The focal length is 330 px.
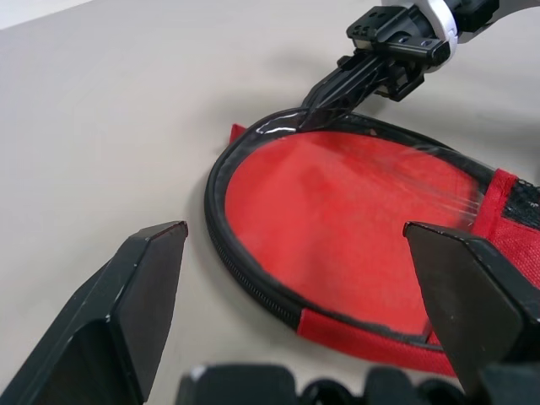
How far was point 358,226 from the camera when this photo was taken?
20.3 centimetres

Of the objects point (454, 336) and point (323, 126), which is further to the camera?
point (323, 126)

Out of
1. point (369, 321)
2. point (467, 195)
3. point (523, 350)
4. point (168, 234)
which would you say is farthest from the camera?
point (467, 195)

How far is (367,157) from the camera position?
0.24 meters

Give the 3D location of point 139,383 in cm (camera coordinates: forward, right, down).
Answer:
(6.6, -2.6, 3.6)

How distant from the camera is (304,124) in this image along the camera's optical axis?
0.25 m

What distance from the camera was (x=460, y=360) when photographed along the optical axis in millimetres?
71

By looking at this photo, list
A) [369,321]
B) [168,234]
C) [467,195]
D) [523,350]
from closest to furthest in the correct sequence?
[523,350], [168,234], [369,321], [467,195]

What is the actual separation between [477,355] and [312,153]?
0.19m

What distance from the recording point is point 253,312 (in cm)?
17.1

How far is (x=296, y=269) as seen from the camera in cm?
17.6

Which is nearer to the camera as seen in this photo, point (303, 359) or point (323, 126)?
point (303, 359)

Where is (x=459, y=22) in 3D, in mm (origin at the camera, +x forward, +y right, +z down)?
(228, 129, -125)

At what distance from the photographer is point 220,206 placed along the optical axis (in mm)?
197

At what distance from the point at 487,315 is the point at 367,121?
211 mm

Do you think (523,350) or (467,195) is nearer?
(523,350)

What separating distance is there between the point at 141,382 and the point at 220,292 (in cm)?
11.2

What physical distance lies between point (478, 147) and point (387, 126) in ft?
0.28

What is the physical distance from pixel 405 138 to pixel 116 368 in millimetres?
243

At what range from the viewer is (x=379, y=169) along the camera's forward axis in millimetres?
238

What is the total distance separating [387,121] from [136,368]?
28.0 centimetres

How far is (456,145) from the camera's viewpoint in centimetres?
27.6

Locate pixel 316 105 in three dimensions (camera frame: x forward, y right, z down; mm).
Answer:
(244, 33, -71)
